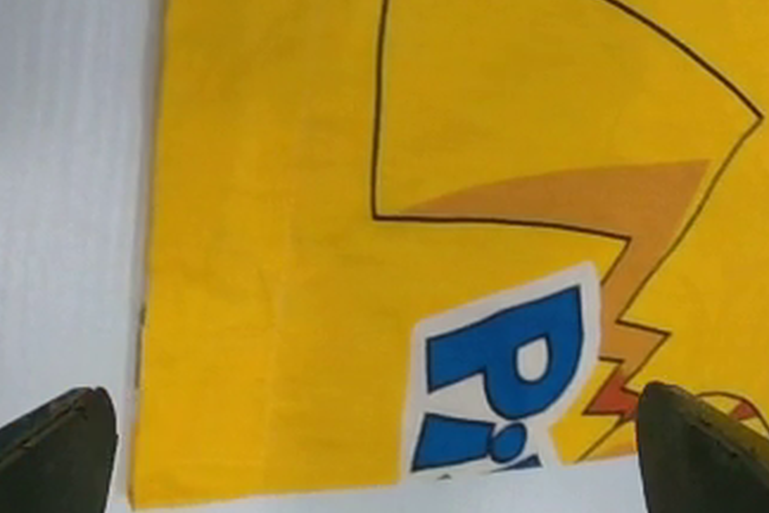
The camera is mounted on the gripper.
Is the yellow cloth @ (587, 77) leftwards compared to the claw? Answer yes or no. no
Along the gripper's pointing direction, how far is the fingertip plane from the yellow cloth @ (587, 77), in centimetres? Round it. 17 cm
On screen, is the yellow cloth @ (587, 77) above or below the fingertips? above
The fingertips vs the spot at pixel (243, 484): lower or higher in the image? higher
